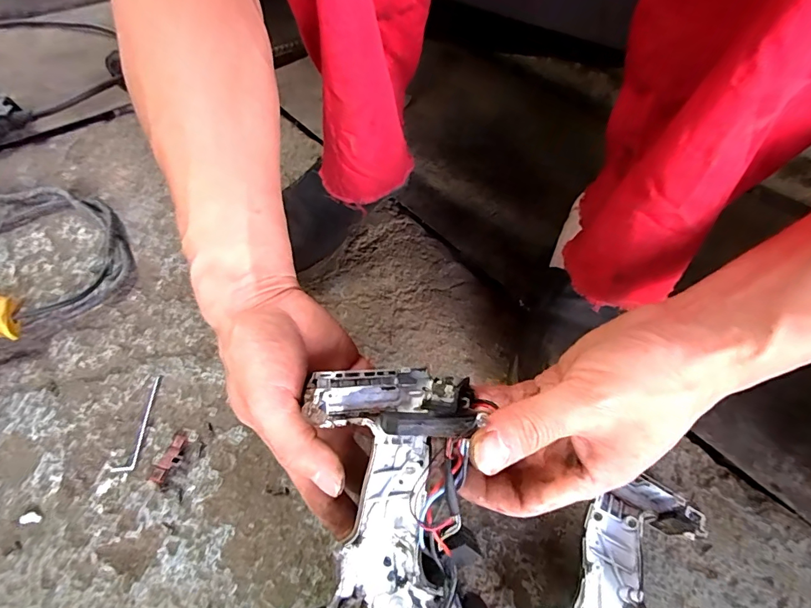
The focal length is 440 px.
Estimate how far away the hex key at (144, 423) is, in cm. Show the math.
Opposite edges: (162, 376), (115, 472)
Actual size ~ 9.5 cm
Size in pixels = sqrt((162 - 115)**2 + (472 - 376)**2) = 107 px
Depth = focal length * actual size / size in pixels = 440 * 9.5 / 107 = 39.1 cm
